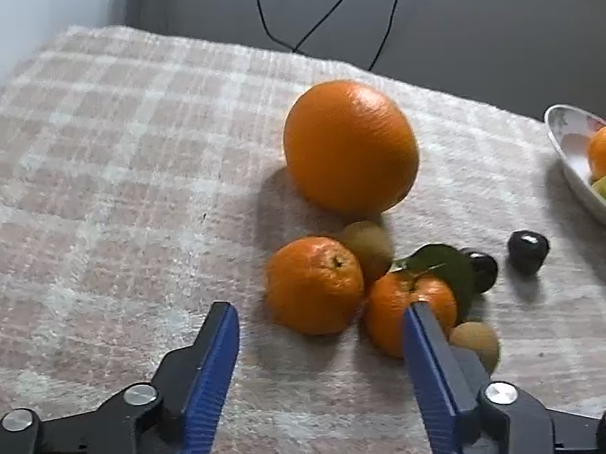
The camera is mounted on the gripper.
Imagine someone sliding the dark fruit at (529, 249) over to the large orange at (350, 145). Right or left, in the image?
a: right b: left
b
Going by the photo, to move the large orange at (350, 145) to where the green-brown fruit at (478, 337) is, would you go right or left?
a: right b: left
a
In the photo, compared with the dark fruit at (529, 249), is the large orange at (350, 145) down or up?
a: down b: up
b
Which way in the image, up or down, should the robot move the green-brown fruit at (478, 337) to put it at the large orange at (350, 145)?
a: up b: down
a
